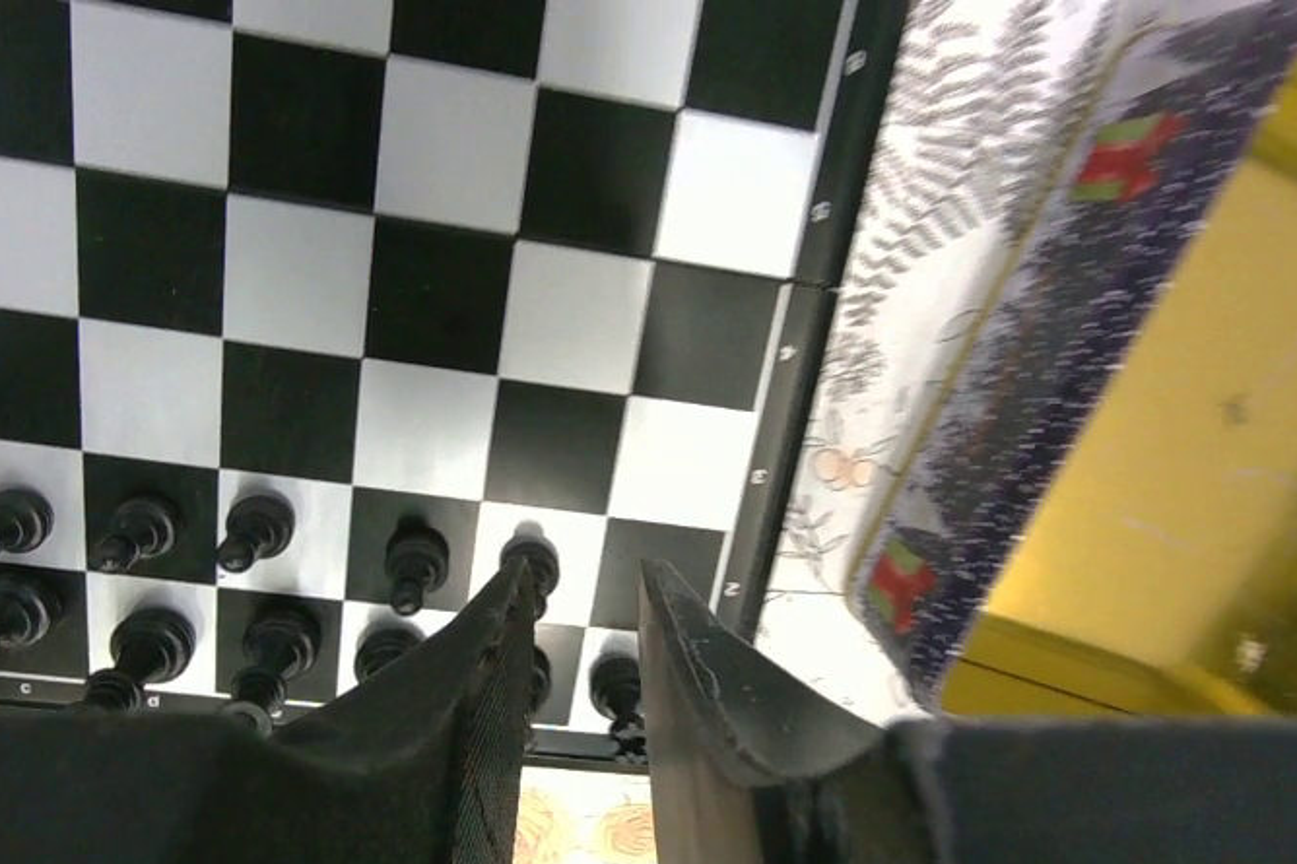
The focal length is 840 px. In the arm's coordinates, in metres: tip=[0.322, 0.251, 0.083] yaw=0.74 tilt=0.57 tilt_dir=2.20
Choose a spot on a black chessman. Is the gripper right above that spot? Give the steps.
Black chessman: at (16, 606)
Spot straight below the gripper: (573, 474)
Offset right in the picture ≈ -0.134 m
Offset up in the picture ≈ -0.027 m
Picture right, in the arm's axes = (cos(yaw), sin(yaw)) = (cos(0.74), sin(0.74)) = (0.738, 0.674)
Picture up, in the arm's axes = (-sin(yaw), cos(yaw)) = (-0.674, 0.738)
Move = offset right · picture right + offset up · picture up = -0.134 · (0.738, 0.674) + (-0.027) · (-0.674, 0.738) = (-0.081, -0.110) m
Goal = tip + move = (0.322, 0.251) + (-0.081, -0.110) = (0.241, 0.141) m
Length of the move = √((-0.081)² + (-0.110)²) = 0.137 m
Lined up (within 0.02 m)? 0.137 ≥ 0.02, so no
